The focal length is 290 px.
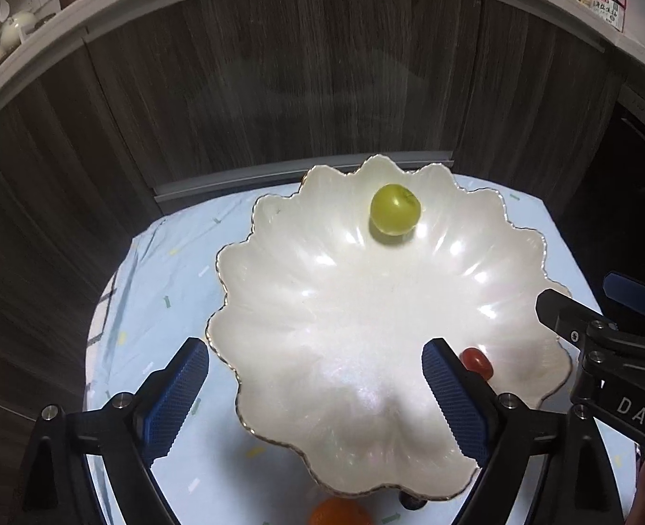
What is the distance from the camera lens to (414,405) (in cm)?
19.8

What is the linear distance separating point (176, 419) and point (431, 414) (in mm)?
188

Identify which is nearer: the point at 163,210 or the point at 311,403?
the point at 311,403

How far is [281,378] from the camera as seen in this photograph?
199mm

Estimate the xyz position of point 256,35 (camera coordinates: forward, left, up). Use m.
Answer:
(0.294, 0.086, 0.304)

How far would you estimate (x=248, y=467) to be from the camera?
0.578 ft

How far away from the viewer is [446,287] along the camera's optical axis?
10.21 inches

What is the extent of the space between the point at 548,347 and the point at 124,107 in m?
0.600

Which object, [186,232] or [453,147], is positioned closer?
[186,232]

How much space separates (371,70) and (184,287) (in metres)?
0.384

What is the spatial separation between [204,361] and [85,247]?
2.346ft

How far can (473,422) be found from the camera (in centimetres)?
6.7

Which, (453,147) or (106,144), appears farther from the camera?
(453,147)

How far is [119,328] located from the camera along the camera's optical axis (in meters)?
0.241

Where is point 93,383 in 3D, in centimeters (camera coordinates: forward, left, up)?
(20.3, 22.8, -12.2)

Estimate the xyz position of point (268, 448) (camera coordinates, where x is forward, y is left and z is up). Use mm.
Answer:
(186, 40, -142)

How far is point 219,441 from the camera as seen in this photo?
18.7cm

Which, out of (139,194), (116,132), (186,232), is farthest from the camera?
(139,194)

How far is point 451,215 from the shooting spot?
0.883ft

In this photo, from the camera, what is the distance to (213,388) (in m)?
0.214

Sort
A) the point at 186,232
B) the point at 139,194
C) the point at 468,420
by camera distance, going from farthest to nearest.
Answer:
the point at 139,194
the point at 186,232
the point at 468,420

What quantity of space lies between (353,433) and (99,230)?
2.180 feet

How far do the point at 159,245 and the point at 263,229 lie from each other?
15.7 centimetres
